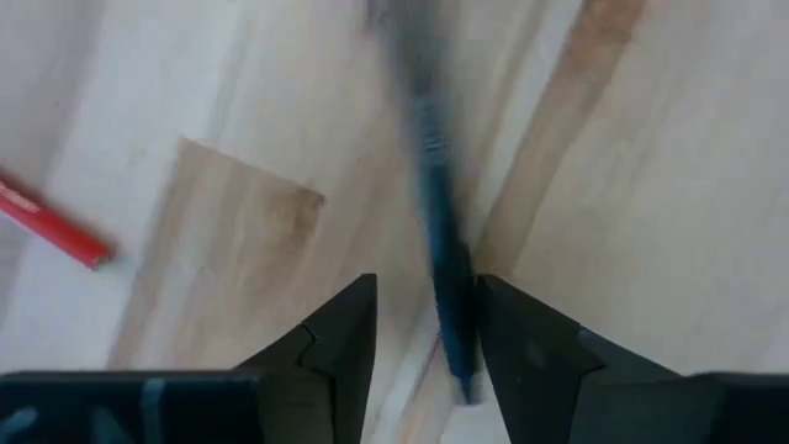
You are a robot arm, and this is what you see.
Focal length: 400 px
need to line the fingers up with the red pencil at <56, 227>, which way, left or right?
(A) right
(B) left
B
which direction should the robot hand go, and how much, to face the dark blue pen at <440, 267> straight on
0.1 cm to the right / 1.0 cm up
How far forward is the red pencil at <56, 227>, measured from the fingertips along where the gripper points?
0.6 cm
